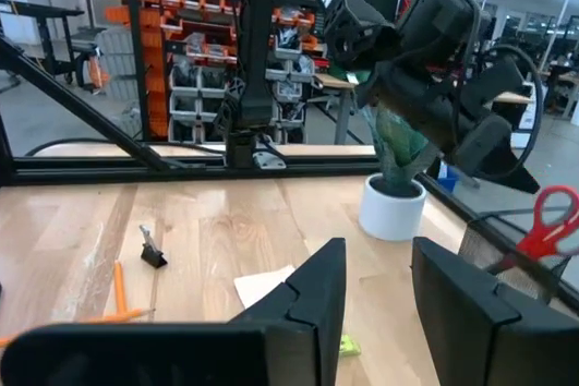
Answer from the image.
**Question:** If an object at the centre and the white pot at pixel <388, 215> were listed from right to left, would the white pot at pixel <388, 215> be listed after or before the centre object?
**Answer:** before

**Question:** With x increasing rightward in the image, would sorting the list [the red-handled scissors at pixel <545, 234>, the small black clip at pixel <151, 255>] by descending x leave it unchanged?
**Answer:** yes

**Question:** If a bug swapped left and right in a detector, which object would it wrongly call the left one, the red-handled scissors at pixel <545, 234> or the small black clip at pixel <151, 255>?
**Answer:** the red-handled scissors

